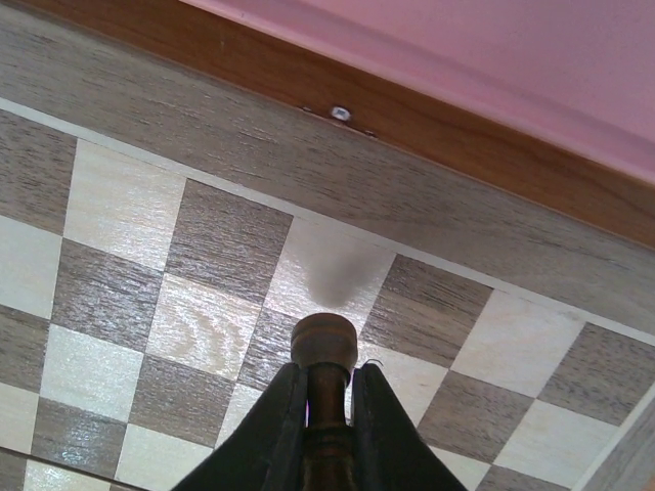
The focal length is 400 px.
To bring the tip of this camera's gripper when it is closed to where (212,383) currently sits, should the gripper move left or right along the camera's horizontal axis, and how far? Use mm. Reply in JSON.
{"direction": "left", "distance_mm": 39}

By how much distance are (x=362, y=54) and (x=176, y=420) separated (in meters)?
0.130

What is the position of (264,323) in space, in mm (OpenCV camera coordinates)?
(-19, 24, 122)

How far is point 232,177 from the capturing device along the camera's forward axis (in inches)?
4.26

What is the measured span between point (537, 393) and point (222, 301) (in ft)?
0.339

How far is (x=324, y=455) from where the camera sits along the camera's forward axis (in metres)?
0.072

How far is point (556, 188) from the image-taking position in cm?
13.0

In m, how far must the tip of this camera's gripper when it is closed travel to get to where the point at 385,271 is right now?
0.036

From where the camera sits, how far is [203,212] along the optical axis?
4.39 inches

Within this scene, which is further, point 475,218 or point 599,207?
point 599,207

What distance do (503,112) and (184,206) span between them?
91mm

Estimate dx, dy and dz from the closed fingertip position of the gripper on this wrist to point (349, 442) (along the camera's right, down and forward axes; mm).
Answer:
(3, 3, -21)

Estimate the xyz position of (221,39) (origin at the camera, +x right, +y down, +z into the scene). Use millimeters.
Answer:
(-32, -62, 119)

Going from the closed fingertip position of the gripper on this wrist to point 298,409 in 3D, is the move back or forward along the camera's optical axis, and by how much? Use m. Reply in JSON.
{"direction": "back", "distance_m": 0.025}

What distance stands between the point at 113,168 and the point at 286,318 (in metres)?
0.064

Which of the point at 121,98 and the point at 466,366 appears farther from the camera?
the point at 466,366

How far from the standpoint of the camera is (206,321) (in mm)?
123

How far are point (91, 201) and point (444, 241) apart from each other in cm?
9.9

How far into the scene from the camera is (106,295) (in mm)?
121

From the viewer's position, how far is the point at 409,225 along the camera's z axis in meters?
0.111

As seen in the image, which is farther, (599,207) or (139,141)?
(599,207)

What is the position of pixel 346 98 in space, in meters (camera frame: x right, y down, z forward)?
(0.006, -0.045, 0.123)

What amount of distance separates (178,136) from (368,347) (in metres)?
0.081

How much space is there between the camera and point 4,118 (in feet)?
0.344

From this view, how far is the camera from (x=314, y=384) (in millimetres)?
86
